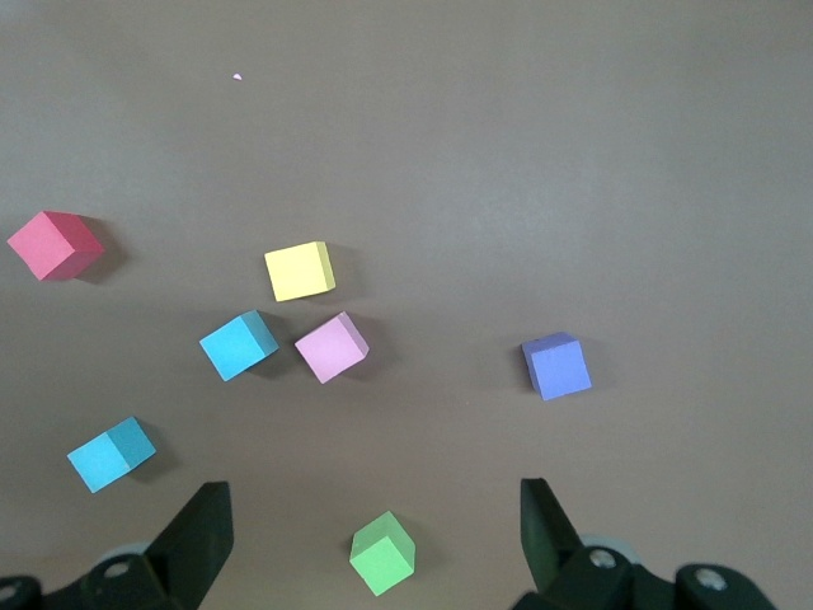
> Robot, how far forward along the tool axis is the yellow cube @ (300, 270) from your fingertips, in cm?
around 41.5cm
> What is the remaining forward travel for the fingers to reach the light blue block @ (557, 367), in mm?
around 402mm
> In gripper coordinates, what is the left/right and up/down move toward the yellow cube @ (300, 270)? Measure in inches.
left by 4.4in and up by 2.2in
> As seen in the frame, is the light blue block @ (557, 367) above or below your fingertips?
above
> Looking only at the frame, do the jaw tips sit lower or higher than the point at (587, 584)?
higher
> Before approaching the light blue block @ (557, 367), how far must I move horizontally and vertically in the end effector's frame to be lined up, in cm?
right by 18.6cm and down by 5.8cm
